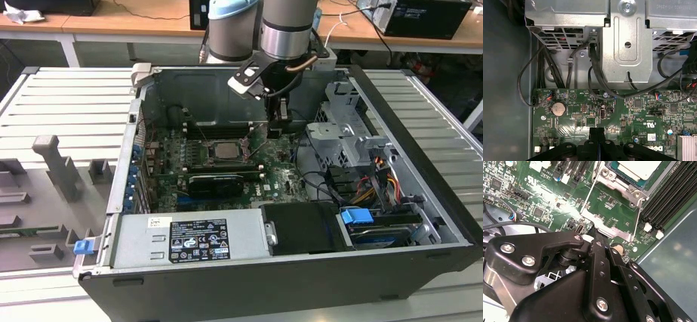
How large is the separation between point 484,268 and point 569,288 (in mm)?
43

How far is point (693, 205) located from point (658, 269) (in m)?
0.099

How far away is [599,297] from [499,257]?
4.8cm

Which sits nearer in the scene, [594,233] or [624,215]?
[594,233]

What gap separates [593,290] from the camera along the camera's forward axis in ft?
0.223

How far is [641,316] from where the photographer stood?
0.215 feet

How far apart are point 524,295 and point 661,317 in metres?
0.081

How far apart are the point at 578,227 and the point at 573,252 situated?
79 millimetres

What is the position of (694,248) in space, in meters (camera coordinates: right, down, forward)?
(0.140, 0.009, 0.192)

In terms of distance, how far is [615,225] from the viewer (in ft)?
0.656

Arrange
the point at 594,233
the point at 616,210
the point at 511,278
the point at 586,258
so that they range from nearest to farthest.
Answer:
1. the point at 511,278
2. the point at 586,258
3. the point at 594,233
4. the point at 616,210

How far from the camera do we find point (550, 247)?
0.292ft

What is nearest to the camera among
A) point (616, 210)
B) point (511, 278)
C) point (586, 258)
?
point (511, 278)

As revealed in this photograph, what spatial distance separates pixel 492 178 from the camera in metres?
0.172

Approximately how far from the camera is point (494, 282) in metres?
0.067

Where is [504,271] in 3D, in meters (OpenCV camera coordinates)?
(-0.039, 0.013, 0.064)

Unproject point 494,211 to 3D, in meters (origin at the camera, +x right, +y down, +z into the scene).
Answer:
(-0.138, -0.042, 0.204)

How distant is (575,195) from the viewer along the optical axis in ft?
0.593

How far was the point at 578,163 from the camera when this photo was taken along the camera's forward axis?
0.524 feet

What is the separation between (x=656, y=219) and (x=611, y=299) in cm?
15.3

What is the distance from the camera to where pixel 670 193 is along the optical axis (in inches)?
6.80

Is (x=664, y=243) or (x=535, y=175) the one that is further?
(x=664, y=243)

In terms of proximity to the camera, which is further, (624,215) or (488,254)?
(624,215)
